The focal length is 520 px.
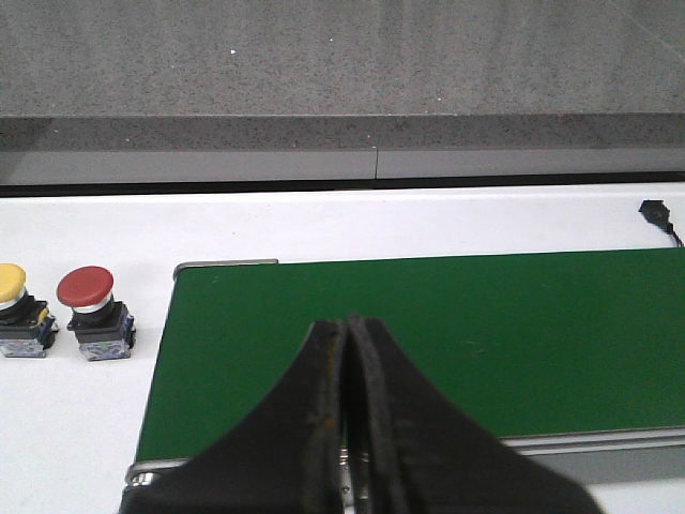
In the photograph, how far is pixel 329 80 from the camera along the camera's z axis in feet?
1.922

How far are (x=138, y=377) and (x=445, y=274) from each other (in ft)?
0.827

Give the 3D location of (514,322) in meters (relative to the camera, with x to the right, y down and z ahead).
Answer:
(0.120, 0.063, 0.369)

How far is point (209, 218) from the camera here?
553mm

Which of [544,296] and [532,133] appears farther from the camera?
[532,133]

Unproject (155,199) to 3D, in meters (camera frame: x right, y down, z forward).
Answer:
(-0.205, -0.037, 0.576)

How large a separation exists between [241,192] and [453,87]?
261 mm

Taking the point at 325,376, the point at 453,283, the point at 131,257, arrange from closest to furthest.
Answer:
1. the point at 325,376
2. the point at 453,283
3. the point at 131,257

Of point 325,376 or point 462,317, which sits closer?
point 325,376

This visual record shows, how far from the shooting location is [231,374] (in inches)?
13.24

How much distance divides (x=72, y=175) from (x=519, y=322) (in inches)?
18.88

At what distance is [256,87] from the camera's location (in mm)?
569

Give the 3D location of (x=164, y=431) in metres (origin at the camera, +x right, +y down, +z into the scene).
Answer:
(-0.104, 0.115, 0.307)

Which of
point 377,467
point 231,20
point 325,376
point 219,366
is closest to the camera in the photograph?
point 377,467

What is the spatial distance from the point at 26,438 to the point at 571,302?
0.401m

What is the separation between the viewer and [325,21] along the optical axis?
716mm

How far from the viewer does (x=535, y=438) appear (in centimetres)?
30.7

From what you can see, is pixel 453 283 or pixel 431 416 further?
pixel 453 283

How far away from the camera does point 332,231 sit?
0.542 m

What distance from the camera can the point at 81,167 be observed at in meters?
0.565

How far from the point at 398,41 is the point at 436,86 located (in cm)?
13.0

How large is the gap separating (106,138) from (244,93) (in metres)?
0.147

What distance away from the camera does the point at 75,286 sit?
0.382 metres
